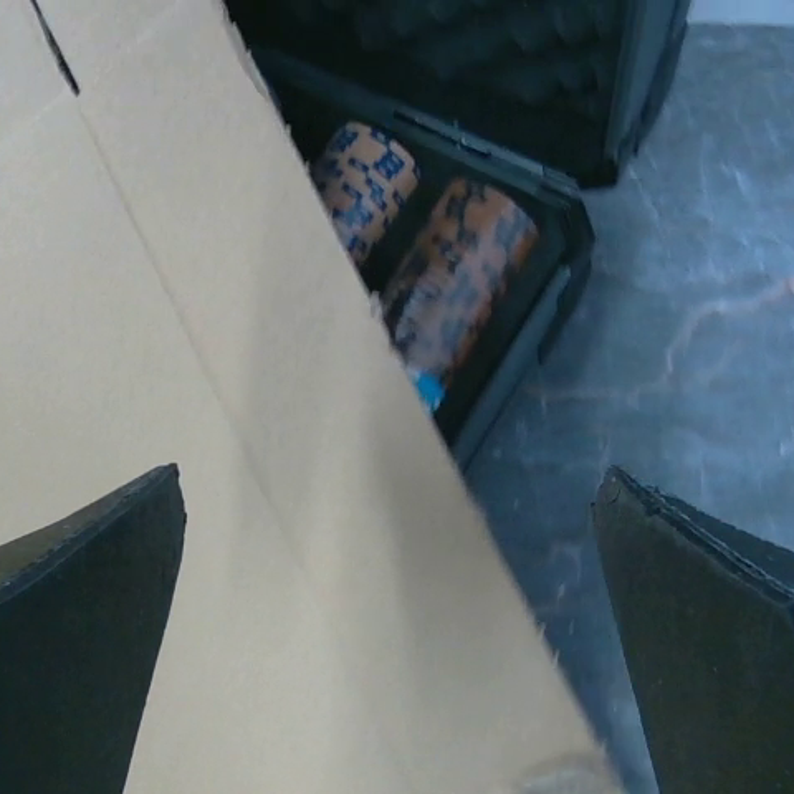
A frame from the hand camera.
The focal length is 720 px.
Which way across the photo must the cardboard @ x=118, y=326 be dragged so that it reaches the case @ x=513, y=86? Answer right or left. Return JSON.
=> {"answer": "right"}
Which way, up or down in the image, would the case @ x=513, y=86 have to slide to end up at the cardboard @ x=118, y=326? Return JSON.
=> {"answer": "down"}
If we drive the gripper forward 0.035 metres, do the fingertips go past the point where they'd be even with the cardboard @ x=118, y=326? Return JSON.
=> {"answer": false}
